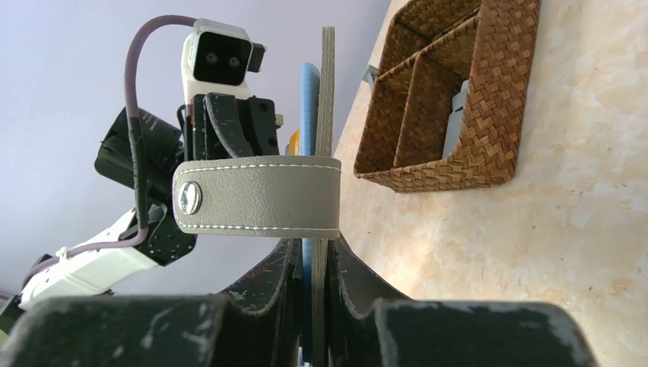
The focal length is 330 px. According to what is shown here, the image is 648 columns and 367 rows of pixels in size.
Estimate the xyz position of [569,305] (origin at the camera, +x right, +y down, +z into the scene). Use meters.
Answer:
(0.184, 0.090, 0.245)

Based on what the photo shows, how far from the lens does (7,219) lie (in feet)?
2.068

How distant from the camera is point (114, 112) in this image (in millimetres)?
651

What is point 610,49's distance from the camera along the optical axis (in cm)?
27.4

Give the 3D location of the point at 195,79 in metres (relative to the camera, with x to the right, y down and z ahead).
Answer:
(-0.101, -0.083, 0.258)

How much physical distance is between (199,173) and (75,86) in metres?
0.707

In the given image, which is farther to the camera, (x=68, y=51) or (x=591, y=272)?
(x=68, y=51)

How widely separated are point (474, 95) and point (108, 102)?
66.4 cm

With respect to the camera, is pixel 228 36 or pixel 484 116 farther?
pixel 484 116

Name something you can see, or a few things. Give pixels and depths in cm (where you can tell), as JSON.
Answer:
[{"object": "wicker basket", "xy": [458, 92]}, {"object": "snap strap", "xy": [260, 197], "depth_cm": 8.7}]

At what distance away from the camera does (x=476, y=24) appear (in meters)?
0.325

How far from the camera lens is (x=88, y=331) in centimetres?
3.2

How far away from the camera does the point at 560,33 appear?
0.321m

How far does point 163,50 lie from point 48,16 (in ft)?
0.625

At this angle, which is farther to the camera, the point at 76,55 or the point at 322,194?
the point at 76,55

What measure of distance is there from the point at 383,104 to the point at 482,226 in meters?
0.233

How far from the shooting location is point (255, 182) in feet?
0.289

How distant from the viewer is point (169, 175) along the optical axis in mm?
305
